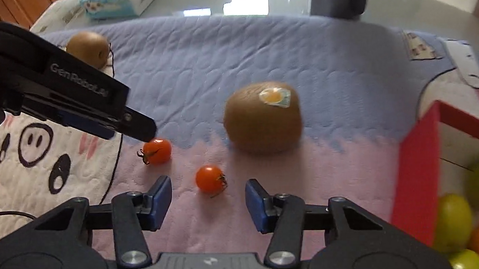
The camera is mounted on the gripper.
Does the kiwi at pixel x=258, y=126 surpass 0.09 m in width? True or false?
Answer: false
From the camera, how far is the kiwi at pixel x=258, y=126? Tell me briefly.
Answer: 0.184 m.
